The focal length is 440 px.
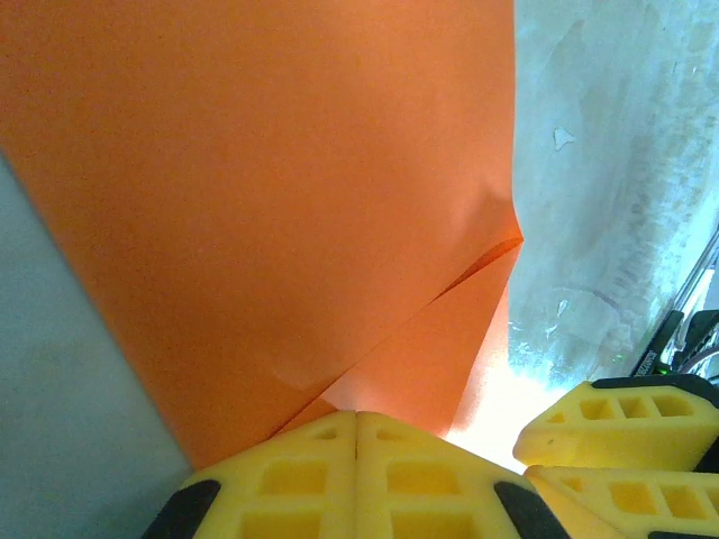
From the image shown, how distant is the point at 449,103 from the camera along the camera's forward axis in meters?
0.089

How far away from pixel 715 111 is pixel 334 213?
0.335m

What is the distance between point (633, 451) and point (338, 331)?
0.418 feet

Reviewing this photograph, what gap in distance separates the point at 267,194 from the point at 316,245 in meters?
0.013

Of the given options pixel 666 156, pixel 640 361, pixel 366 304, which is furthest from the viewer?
pixel 640 361

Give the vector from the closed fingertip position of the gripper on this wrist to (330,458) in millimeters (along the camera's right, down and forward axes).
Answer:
(-4, -5, -23)

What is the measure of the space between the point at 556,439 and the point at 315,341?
11.6 cm

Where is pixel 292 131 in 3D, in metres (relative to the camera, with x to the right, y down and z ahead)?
(-0.009, -0.021, 0.065)

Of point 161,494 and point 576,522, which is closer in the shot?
point 161,494

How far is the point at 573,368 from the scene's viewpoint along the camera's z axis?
214 mm

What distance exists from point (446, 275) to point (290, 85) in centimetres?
6.0

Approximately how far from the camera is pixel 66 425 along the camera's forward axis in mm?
53

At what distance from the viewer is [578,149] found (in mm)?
142

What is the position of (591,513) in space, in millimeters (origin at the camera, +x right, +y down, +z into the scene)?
(66, 66, 120)

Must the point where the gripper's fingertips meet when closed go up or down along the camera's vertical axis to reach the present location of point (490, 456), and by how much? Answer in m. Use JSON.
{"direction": "down", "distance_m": 0.035}

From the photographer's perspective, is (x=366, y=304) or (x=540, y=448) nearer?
(x=366, y=304)

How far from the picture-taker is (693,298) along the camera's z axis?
49.0 centimetres

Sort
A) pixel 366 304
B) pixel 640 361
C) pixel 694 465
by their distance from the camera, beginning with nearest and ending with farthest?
pixel 366 304 → pixel 694 465 → pixel 640 361

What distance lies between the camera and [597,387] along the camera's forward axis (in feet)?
0.539

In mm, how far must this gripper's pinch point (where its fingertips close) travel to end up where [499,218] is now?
66

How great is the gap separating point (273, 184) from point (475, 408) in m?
0.108

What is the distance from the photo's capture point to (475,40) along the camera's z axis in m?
0.089

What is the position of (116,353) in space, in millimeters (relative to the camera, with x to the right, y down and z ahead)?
(-30, 10, 55)

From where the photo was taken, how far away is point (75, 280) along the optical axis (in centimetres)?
5.0

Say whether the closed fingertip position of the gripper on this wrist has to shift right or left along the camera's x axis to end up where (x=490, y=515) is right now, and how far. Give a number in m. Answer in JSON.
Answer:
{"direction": "right", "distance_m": 0.017}

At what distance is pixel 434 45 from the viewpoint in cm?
8.1

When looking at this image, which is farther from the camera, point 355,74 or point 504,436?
point 504,436
